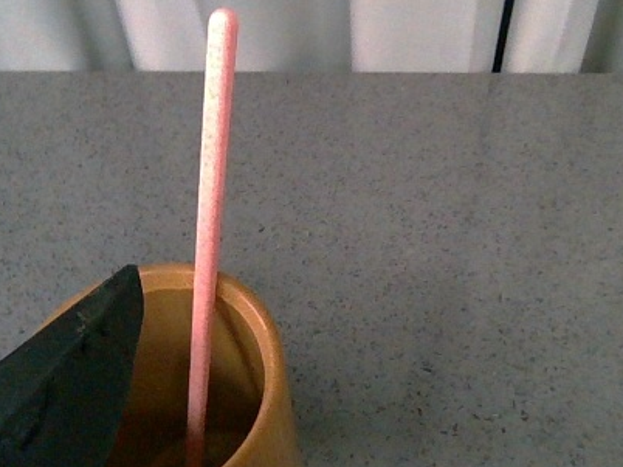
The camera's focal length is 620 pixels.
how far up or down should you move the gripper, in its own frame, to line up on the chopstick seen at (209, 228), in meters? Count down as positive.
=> 0.052
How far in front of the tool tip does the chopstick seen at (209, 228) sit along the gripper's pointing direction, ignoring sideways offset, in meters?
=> 0.081
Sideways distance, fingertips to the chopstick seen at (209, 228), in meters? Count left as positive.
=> 0.048
